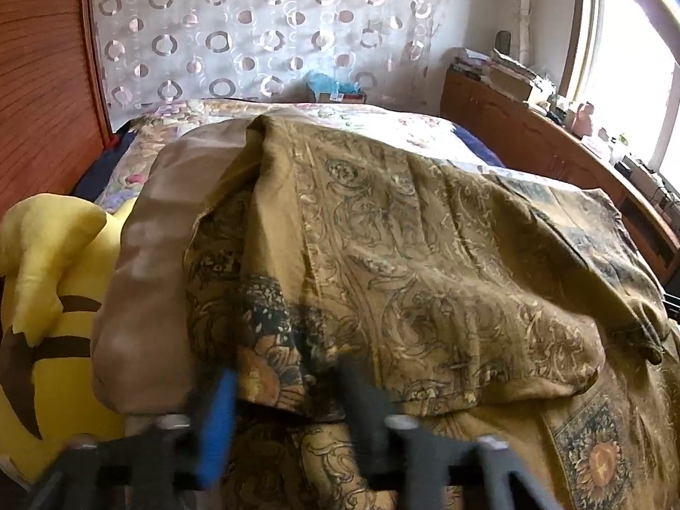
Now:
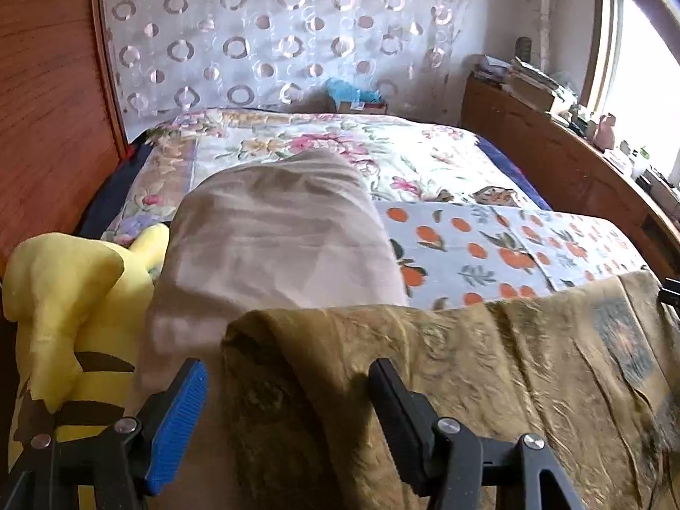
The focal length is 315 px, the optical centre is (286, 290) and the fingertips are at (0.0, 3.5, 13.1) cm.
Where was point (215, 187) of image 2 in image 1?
[189, 136]
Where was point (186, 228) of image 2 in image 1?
[163, 165]
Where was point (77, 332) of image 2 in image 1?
[60, 275]
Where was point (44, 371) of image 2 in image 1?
[26, 307]
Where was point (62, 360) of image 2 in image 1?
[44, 297]
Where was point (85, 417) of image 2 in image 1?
[62, 351]
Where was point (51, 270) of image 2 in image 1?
[40, 220]
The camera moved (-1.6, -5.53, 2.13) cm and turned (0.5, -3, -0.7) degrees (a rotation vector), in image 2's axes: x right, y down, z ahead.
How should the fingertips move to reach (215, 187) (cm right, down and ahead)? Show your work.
In image 1: (189, 136)
Lens distortion: too large to triangulate
Depth by eye ≈ 22.4 cm
Right of the camera ≈ -5.3 cm
Down from the camera ≈ -7.8 cm
From the fingertips = (right, down, depth) − fingertips = (-5.3, -7.8, 22.4) − (0.0, 3.5, 13.1) = (-5.3, -11.3, 9.3) cm
Would closing now pinch that exact spot? no
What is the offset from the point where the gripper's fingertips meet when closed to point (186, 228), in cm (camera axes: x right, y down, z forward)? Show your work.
In image 1: (163, 165)
Lens distortion: too large to triangulate
Depth by eye ≈ 19.8 cm
Right of the camera ≈ -6.6 cm
Down from the camera ≈ -4.1 cm
From the fingertips = (right, down, depth) − fingertips = (-6.6, -4.1, 19.8) − (0.0, 3.5, 13.1) = (-6.6, -7.6, 6.7) cm
Would closing now pinch that exact spot? no
